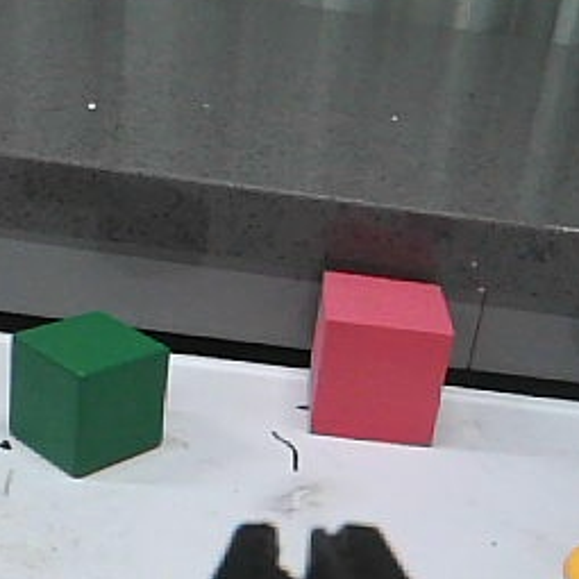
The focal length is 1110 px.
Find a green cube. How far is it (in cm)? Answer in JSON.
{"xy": [87, 378], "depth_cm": 44.3}
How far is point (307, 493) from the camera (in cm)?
47.7
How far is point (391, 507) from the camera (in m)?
0.477
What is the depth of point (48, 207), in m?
0.549
